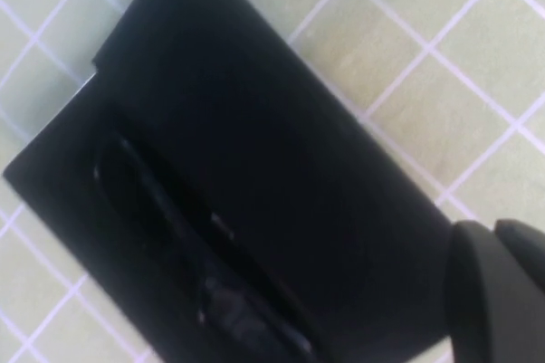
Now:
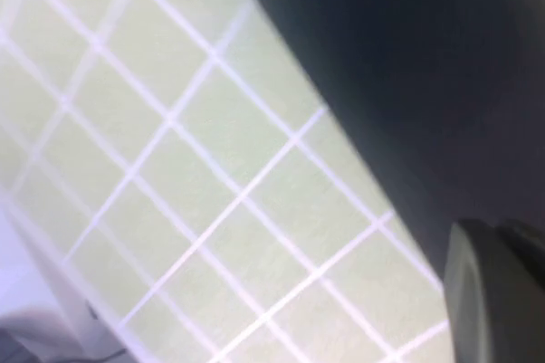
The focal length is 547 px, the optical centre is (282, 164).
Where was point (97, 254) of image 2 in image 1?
out of view
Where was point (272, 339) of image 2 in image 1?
out of view
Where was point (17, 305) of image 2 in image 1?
out of view
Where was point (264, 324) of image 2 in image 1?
out of view
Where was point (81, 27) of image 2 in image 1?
out of view
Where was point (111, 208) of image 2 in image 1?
out of view
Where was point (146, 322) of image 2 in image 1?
out of view
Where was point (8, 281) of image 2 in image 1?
out of view
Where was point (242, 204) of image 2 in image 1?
[28, 348]
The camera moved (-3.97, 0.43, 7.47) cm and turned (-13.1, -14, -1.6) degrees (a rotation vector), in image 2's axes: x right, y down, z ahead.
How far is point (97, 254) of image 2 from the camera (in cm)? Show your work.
In image 1: out of view, so can't triangulate
Depth ≈ 30.6 cm
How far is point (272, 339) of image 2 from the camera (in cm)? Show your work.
In image 1: out of view, so can't triangulate
Depth ≈ 27.1 cm
